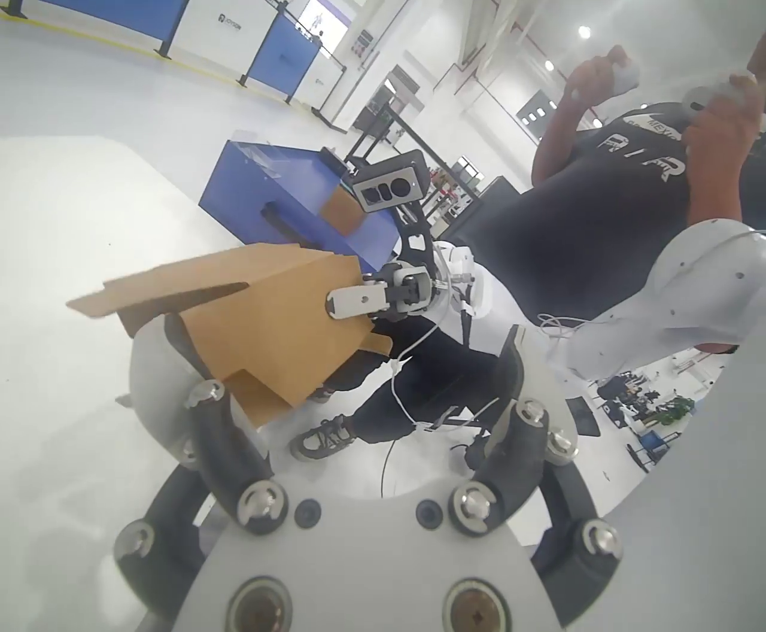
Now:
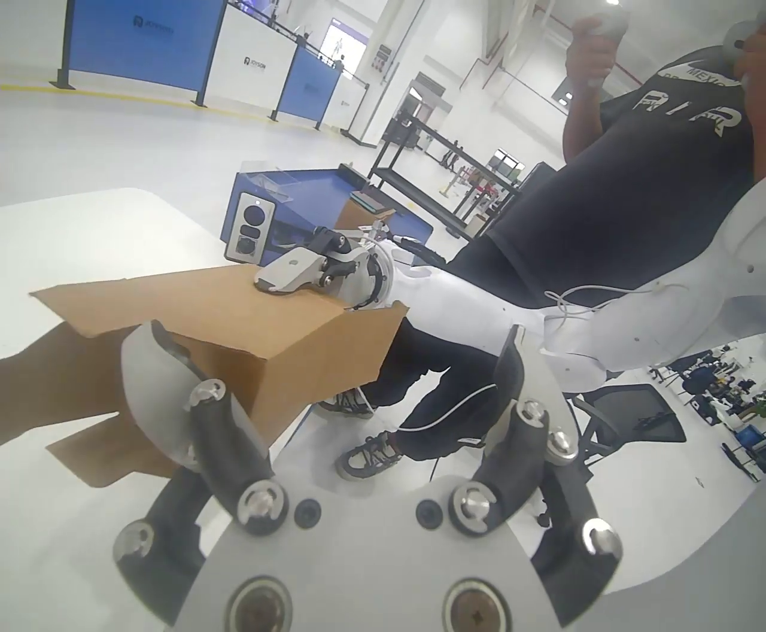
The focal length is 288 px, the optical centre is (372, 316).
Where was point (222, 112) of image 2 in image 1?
[187, 67]
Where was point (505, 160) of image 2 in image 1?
[467, 168]
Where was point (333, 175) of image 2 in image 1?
[315, 156]
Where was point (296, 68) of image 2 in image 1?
[273, 35]
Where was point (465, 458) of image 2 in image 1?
[410, 443]
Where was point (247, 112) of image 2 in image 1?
[214, 71]
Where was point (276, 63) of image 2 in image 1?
[252, 26]
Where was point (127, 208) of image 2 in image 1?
[101, 160]
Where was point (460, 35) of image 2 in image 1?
[441, 37]
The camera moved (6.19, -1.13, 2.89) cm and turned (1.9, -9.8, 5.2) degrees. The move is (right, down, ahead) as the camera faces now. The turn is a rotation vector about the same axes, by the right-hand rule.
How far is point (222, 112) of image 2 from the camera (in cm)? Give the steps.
In image 1: (187, 67)
Lens distortion: too large to triangulate
Depth by eye ≈ 337.0 cm
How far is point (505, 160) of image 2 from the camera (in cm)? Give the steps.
In image 1: (467, 168)
Lens distortion: small
With the camera's turn undone = (467, 168) rotated by (-1.9, 9.8, -5.2) degrees = (508, 159)
Shift in x = 508 - 505 = 3 px, too small to triangulate
Depth by eye ≈ 595.9 cm
